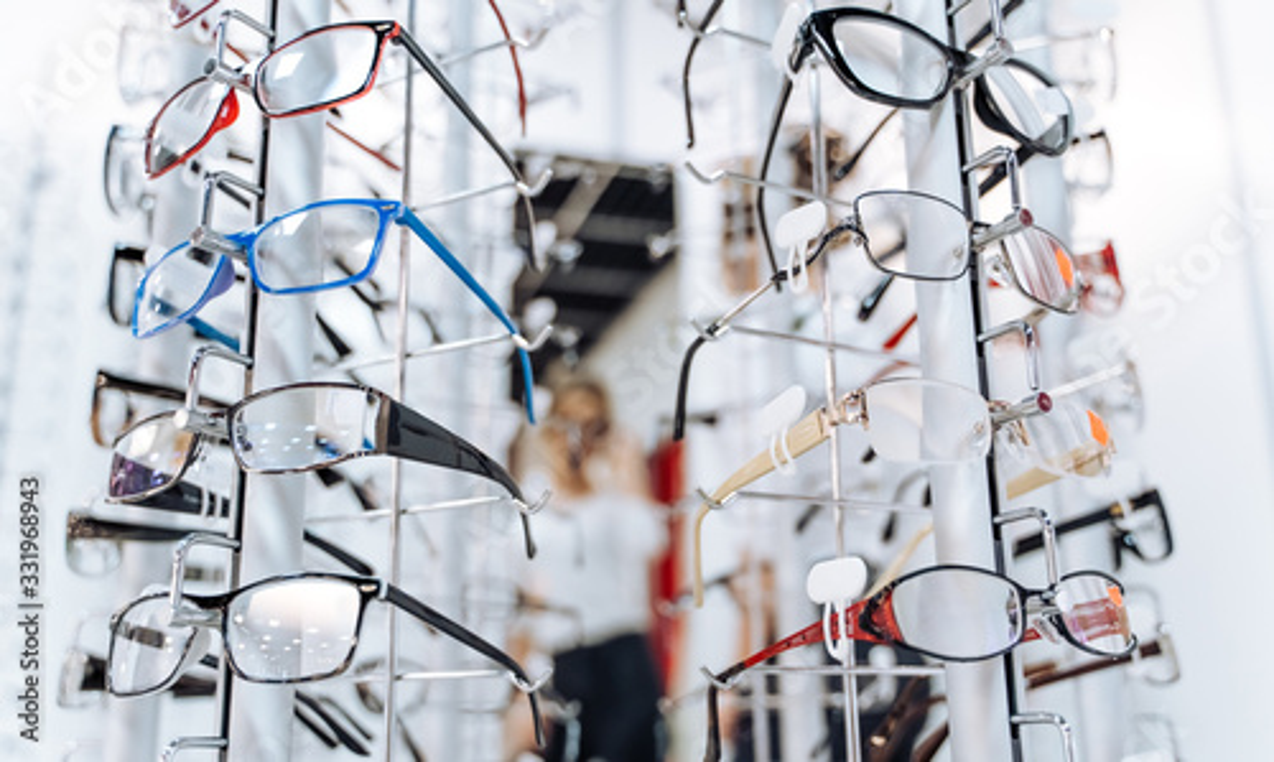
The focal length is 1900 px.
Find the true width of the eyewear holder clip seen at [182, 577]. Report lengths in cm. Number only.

2.6

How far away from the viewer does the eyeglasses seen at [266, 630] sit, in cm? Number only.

81.1

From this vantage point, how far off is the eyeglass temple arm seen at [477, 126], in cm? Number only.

91.5

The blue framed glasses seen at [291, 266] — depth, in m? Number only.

0.851

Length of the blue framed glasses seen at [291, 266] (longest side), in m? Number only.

0.141

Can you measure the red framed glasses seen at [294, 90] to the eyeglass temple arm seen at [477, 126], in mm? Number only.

101

